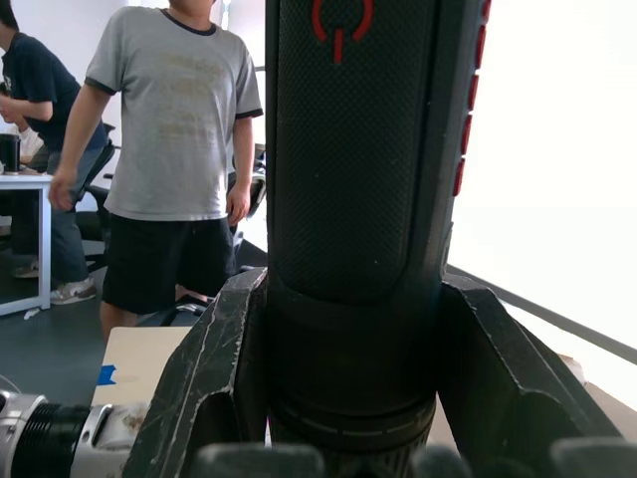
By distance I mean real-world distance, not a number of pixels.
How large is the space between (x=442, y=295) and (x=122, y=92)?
1286 mm

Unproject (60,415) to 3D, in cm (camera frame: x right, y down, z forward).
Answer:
(-19.2, 13.2, 28.8)

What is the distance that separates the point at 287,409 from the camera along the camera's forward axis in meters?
0.08

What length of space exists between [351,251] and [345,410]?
33 mm

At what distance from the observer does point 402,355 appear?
72mm

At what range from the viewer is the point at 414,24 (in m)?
0.06

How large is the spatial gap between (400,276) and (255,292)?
3.0 cm

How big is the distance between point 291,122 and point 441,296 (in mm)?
45

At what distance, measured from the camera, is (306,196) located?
6.2 cm

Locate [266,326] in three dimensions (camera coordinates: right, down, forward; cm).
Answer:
(-1.1, 1.8, 7.8)

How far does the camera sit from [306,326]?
70 mm

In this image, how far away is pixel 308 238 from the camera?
0.210 feet

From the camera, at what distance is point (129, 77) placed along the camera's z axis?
1095 mm

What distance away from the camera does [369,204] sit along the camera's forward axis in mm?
60

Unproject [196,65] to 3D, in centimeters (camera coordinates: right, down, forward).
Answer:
(-35.9, -50.6, 114.4)

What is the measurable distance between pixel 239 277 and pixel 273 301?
0.02 metres

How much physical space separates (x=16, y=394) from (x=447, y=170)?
37.7 cm

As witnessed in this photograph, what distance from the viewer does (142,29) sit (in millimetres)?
1087
